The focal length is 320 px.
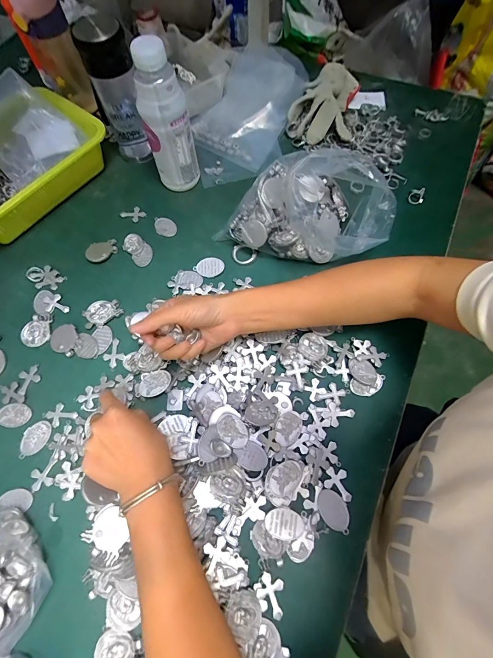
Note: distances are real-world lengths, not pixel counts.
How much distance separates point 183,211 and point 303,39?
126.2 centimetres

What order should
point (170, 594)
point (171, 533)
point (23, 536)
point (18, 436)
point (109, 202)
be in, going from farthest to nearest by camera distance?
point (109, 202) → point (18, 436) → point (23, 536) → point (171, 533) → point (170, 594)

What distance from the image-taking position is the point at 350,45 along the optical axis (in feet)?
4.472

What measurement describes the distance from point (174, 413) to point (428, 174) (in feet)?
1.830

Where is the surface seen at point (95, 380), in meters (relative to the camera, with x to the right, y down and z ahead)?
(-0.197, 0.068, 0.419)

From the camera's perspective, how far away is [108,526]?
334 millimetres

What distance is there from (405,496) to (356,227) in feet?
1.145

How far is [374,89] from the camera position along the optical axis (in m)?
0.645

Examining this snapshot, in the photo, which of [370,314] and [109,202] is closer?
[370,314]

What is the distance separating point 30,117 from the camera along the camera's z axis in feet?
1.681

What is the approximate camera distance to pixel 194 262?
0.491 meters

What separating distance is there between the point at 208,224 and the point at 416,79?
5.255 feet

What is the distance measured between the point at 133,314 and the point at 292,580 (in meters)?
0.368

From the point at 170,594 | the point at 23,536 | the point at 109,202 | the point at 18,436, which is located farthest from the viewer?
the point at 109,202

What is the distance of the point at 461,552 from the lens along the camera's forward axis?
205 millimetres

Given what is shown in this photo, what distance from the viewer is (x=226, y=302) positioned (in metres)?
0.355

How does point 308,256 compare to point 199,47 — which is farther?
point 199,47

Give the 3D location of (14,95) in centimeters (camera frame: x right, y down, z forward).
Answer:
(-36.8, -37.0, 50.8)

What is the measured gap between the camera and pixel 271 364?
414 mm

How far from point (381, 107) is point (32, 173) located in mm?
637

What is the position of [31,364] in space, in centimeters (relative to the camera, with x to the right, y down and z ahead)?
(-28.8, 4.8, 42.8)

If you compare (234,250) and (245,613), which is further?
(234,250)

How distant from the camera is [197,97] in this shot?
2.045ft
